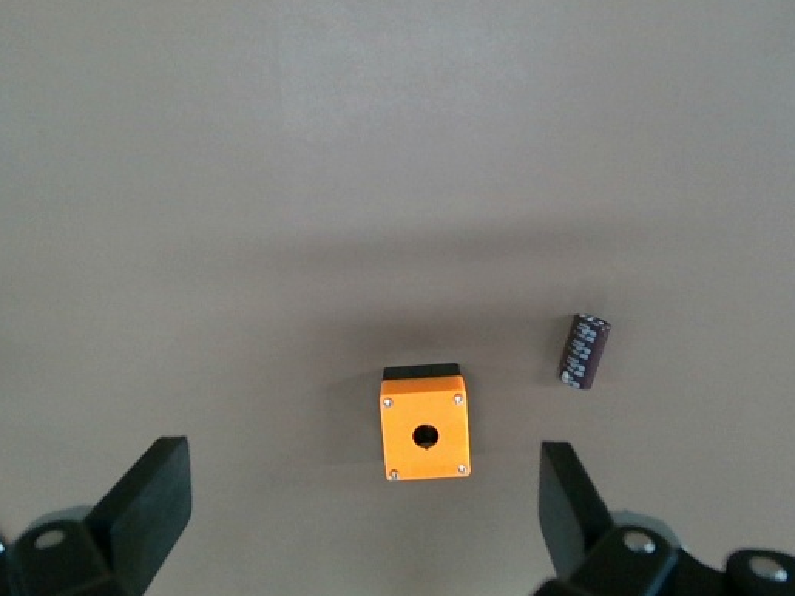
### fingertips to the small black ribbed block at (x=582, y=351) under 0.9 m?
Yes.

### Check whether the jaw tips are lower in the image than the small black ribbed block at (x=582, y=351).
Yes.

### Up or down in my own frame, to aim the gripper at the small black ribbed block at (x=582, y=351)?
Down.

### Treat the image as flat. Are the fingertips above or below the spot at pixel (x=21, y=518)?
Above.

